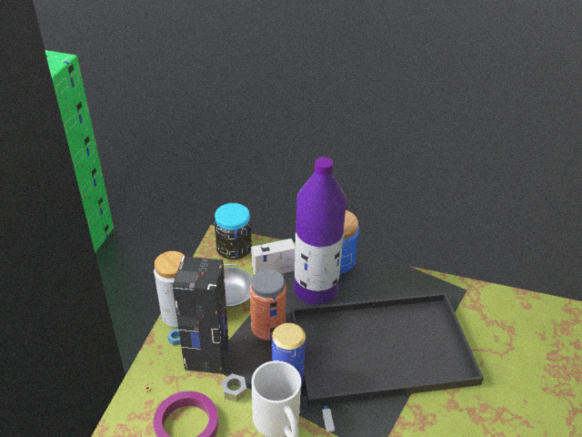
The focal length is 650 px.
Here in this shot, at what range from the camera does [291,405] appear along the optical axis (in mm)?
1016

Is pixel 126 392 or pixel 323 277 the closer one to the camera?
pixel 126 392

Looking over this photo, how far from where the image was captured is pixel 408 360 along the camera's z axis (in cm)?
117.9

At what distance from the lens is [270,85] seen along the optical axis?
3.605m

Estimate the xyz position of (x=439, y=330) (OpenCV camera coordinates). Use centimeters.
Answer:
(28.0, 21.1, 123.1)

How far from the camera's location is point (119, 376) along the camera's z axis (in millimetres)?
1942

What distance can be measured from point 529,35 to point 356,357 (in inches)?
140.18

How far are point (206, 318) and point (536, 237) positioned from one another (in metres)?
2.014

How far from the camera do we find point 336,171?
3.020 meters

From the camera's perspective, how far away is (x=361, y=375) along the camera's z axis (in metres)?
1.152

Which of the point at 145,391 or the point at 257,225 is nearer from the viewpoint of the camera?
the point at 145,391

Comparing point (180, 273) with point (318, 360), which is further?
point (318, 360)

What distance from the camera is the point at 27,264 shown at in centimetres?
136.6

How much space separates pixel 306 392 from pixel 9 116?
740mm

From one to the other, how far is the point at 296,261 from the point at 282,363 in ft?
0.796

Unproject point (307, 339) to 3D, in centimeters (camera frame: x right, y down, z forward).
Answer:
(3.1, 22.3, 121.1)

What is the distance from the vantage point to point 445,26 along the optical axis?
4207 millimetres
